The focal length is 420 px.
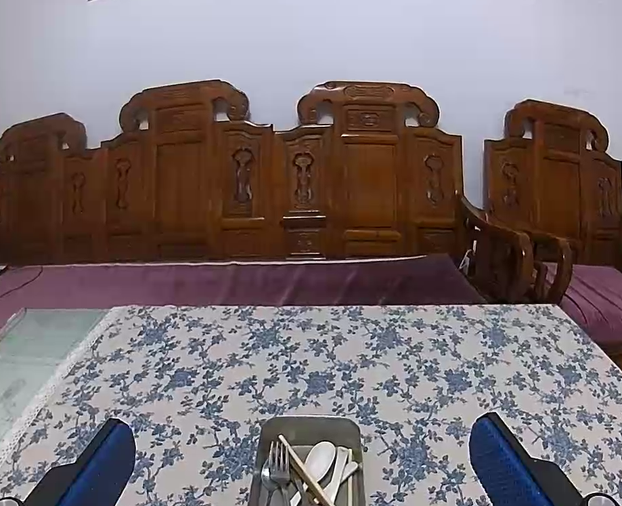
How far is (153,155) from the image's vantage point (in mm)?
1512

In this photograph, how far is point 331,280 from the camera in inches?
52.12

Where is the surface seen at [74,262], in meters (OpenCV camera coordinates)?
(-0.989, 0.016, 1.549)

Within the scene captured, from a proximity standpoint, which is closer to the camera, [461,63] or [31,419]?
[31,419]

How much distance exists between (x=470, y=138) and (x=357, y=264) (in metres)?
0.686

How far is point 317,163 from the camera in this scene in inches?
59.37

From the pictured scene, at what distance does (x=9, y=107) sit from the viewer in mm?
1491

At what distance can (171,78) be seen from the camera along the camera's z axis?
1.475 metres

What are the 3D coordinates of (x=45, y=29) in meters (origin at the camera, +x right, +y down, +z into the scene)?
(-1.164, -1.049, 1.393)

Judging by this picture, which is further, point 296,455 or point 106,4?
point 106,4

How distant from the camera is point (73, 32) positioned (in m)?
1.406

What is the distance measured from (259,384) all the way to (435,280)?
0.835 meters

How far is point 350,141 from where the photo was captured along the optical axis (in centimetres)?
149.8

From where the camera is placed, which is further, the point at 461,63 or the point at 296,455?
the point at 461,63

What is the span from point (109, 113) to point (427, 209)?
4.343 ft

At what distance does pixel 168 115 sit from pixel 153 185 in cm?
27.9

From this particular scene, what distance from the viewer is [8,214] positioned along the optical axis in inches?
60.37
